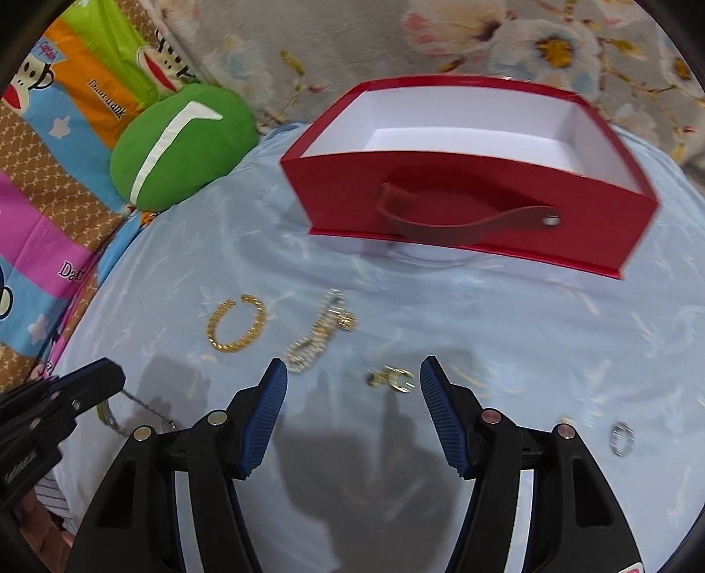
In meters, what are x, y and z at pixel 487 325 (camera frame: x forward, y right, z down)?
(0.177, 0.095, 0.020)

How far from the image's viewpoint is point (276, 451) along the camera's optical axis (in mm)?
155

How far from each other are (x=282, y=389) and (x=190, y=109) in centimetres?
63.9

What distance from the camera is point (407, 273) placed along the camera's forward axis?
8.69 inches

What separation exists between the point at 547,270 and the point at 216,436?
0.811ft

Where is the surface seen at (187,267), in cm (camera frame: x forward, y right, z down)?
(30.7, -21.6, -3.7)

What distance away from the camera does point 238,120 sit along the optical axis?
1.579 feet

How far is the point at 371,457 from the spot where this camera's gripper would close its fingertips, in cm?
6.2

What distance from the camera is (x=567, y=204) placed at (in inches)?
5.64

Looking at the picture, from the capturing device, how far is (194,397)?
0.630 ft

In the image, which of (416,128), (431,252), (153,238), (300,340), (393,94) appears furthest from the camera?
(153,238)

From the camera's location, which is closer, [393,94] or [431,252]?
[431,252]

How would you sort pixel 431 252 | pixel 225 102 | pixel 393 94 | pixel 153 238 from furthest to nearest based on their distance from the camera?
1. pixel 225 102
2. pixel 153 238
3. pixel 393 94
4. pixel 431 252

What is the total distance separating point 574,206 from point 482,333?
0.119m

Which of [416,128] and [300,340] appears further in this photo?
[416,128]

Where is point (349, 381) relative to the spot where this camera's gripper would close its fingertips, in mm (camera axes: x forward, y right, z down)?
(47, -4, 20)

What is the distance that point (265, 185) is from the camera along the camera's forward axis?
0.384m

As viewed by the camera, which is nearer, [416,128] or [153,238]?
[416,128]

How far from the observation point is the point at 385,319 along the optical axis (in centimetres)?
20.0

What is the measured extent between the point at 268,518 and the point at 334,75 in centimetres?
61.8

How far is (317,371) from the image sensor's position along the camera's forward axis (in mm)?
186

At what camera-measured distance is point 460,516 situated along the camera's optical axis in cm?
10.7

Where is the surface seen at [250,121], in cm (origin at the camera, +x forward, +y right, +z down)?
(50.6, -24.0, -40.4)

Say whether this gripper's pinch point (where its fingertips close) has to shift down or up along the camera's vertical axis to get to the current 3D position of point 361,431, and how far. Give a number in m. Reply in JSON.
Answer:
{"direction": "down", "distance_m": 0.047}

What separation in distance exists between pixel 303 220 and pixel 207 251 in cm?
13.7

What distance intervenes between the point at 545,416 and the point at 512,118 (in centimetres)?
37.7

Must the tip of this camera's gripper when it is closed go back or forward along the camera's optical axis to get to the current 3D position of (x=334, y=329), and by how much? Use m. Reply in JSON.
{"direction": "forward", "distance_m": 0.072}
